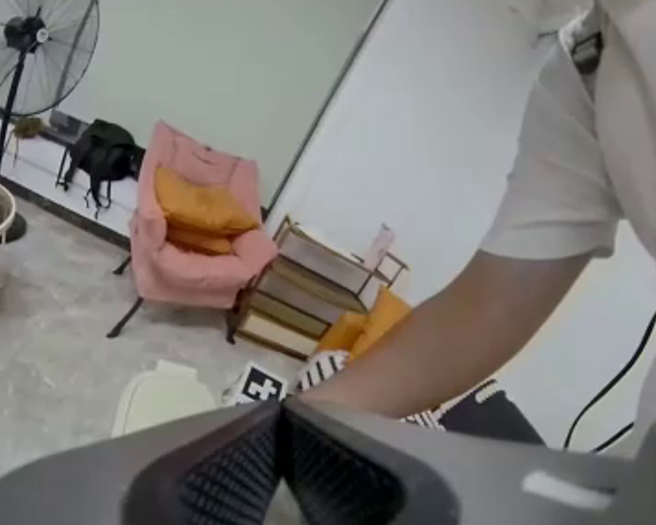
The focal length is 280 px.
| the spot at pixel [216, 210] depth (from camera) (m) | 1.15 |
| range to the bin near [161, 400] (m) | 0.51 |
| line length the spot at pixel [415, 277] to the bin near [161, 400] (m) | 1.71 |
